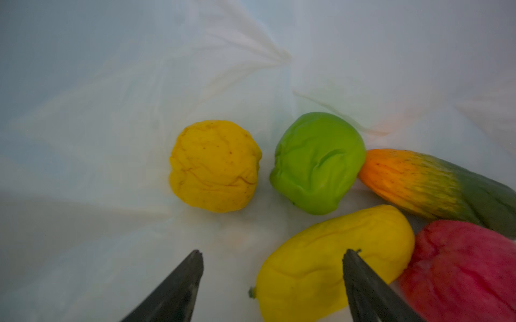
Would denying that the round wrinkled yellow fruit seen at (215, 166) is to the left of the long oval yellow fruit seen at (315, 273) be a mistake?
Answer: yes
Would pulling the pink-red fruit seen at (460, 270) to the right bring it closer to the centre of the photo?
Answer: no
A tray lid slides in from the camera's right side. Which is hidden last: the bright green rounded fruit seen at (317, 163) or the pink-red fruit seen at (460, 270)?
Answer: the bright green rounded fruit
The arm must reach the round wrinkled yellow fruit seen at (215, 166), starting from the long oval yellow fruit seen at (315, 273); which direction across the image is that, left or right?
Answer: left
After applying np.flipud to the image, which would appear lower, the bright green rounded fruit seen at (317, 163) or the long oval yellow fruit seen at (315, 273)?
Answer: the bright green rounded fruit
